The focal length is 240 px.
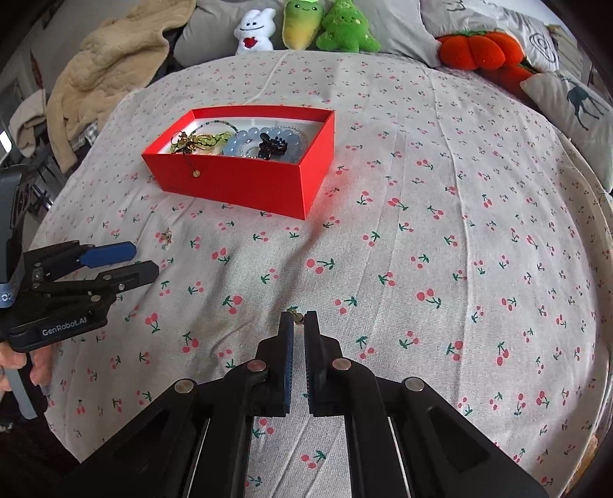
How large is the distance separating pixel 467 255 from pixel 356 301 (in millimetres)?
100

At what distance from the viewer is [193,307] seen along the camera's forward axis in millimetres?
157

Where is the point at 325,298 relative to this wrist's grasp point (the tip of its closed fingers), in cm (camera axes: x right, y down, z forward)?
(1.5, -1.1, 2.0)

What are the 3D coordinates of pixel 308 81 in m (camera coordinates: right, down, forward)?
(0.015, -0.304, 0.320)

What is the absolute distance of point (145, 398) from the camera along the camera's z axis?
0.11 metres

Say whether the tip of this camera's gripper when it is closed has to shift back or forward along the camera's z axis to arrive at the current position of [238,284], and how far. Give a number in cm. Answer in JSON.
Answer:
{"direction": "forward", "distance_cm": 3.4}

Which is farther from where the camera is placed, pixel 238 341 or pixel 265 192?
pixel 265 192

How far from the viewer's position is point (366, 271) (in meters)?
0.15

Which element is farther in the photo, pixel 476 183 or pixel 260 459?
pixel 476 183

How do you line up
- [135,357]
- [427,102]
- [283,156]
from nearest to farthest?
1. [135,357]
2. [283,156]
3. [427,102]

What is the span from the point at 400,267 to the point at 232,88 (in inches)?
17.21

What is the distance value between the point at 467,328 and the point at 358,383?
0.11 m

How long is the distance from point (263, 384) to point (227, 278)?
0.11 m

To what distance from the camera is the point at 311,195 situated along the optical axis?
18.8cm

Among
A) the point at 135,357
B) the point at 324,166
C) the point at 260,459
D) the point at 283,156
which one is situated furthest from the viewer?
the point at 324,166

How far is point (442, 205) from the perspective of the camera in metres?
0.18

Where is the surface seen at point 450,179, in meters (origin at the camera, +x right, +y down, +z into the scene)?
(0.155, -0.082, 0.196)

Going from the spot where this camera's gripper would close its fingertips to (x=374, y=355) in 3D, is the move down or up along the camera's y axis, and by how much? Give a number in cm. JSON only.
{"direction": "down", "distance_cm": 2.1}

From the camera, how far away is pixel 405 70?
0.990 ft

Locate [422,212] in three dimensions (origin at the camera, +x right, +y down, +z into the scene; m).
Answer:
(0.103, -0.040, 0.178)

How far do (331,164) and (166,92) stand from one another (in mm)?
519

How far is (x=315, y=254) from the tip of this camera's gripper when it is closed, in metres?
0.06

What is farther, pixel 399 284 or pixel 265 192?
pixel 265 192

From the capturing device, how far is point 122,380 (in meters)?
0.12

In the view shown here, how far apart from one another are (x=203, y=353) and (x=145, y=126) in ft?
1.55

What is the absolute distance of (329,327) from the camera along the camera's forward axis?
0.14 meters

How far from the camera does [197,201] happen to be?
0.710 feet
